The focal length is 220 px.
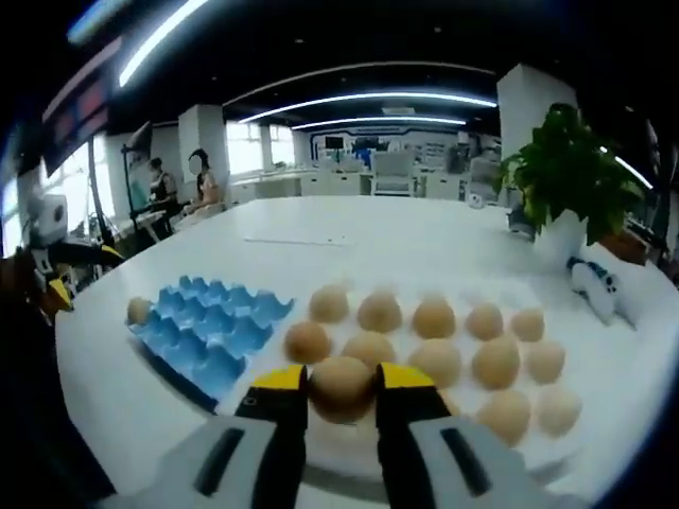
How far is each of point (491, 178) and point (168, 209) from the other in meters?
3.645

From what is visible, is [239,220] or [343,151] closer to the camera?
[239,220]

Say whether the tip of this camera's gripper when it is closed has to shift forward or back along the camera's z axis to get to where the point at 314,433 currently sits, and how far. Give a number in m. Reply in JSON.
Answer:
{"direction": "back", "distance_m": 0.020}

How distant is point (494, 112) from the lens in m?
3.815

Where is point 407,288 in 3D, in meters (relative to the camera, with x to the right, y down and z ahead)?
(0.073, 0.030, 0.242)

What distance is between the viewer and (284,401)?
0.220ft

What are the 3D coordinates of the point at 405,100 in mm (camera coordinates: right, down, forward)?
(1617, -4158, 4422)

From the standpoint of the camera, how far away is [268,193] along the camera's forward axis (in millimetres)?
3157

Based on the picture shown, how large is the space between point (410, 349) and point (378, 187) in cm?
246.0

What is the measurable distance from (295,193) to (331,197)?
2766 millimetres

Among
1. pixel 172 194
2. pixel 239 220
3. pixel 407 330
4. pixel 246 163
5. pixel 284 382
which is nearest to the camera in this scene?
pixel 284 382

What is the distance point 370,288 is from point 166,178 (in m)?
2.826

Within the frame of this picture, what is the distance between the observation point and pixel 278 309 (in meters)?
0.244

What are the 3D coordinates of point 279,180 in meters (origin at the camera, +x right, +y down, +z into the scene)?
(-0.996, -1.295, 3.264)

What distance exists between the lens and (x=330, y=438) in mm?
105

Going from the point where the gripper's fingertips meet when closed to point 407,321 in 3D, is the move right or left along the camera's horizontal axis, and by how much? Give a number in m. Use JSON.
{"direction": "right", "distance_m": 0.048}

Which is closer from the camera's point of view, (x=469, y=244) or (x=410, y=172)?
(x=469, y=244)

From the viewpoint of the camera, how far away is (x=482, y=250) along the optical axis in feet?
1.294

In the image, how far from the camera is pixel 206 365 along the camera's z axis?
6.28 inches

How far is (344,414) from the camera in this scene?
0.299 feet

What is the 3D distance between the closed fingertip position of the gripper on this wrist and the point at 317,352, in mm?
47

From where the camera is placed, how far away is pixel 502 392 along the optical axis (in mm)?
108

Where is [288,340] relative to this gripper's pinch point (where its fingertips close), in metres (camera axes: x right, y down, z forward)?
(-0.056, 0.009, 0.044)

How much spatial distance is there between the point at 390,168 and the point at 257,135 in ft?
15.257

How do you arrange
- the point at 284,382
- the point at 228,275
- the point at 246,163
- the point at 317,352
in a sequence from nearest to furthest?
the point at 284,382 < the point at 317,352 < the point at 228,275 < the point at 246,163

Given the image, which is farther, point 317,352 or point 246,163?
point 246,163

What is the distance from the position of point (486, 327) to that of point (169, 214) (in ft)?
9.043
